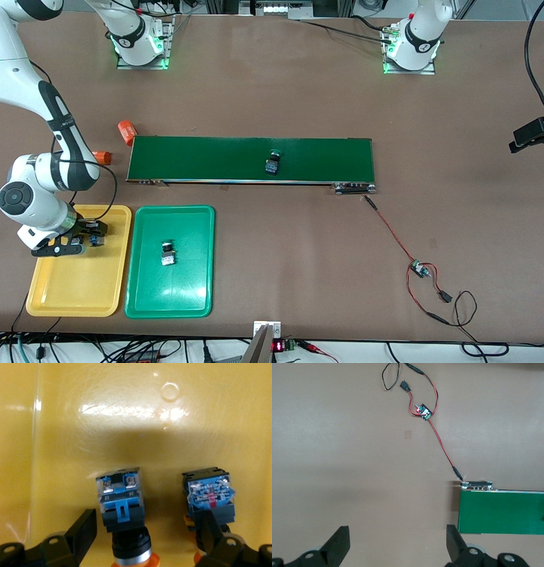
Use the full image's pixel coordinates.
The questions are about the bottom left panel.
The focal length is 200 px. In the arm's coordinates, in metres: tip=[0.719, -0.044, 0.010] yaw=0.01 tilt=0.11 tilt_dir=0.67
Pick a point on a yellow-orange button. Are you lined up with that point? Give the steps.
Yellow-orange button: pixel (122, 500)
Where the gripper would land: (150, 512)
Error right in the image ≈ -0.020 m
Error up in the image ≈ 0.022 m
Image right, in the arm's axes = (cos(yaw), sin(yaw)) = (cos(0.01), sin(0.01)) = (1.000, 0.010)
Image up, in the arm's axes = (-sin(yaw), cos(yaw)) = (-0.010, 1.000)
Move = error right · image right + error up · image up = -0.020 · (1.000, 0.010) + 0.022 · (-0.010, 1.000) = (-0.020, 0.022) m
New position = tip + move = (0.719, -0.044) + (-0.020, 0.022) = (0.699, -0.022) m
Length of the move = √((-0.020)² + 0.022²) = 0.030 m
Lined up (within 0.02 m)? 0.030 ≥ 0.02, so no
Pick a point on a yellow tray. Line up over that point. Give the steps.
Yellow tray: pixel (167, 393)
Where the gripper would land: (150, 512)
Error right in the image ≈ 0.017 m
Error up in the image ≈ 0.103 m
Image right, in the arm's axes = (cos(yaw), sin(yaw)) = (cos(0.01), sin(0.01)) = (1.000, 0.010)
Image up, in the arm's axes = (-sin(yaw), cos(yaw)) = (-0.010, 1.000)
Move = error right · image right + error up · image up = 0.017 · (1.000, 0.010) + 0.103 · (-0.010, 1.000) = (0.016, 0.103) m
New position = tip + move = (0.719, -0.044) + (0.016, 0.103) = (0.735, 0.059) m
Length of the move = √(0.016² + 0.103²) = 0.104 m
Already lined up (within 0.02 m)? 0.104 ≥ 0.02, so no
